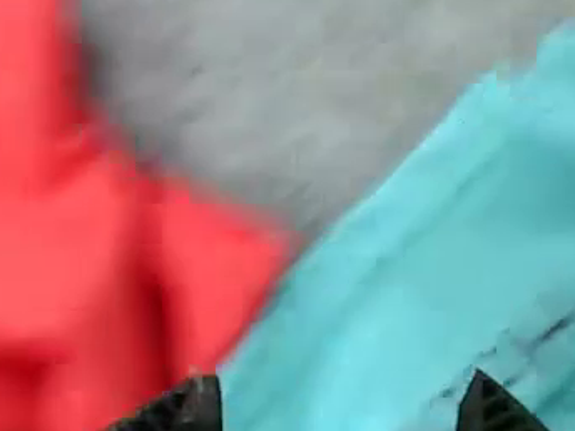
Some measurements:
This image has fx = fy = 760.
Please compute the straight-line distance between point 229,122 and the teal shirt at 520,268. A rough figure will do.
~95 millimeters.
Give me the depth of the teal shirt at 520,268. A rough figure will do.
~226 millimeters.
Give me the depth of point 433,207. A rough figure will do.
~225 millimeters.
